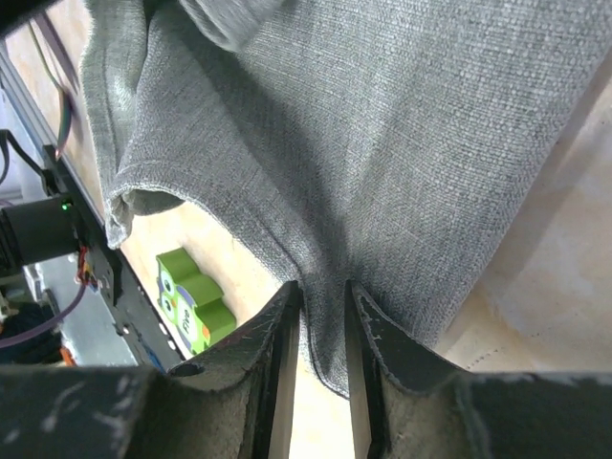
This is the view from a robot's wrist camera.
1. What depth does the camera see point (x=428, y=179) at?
Estimated at 117 mm.
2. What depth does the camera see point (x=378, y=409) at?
Estimated at 68 mm.
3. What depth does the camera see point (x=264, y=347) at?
Estimated at 87 mm.
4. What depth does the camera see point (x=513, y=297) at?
Estimated at 111 mm.
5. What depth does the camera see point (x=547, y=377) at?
Estimated at 32 mm.
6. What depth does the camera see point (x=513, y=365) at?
Estimated at 116 mm.
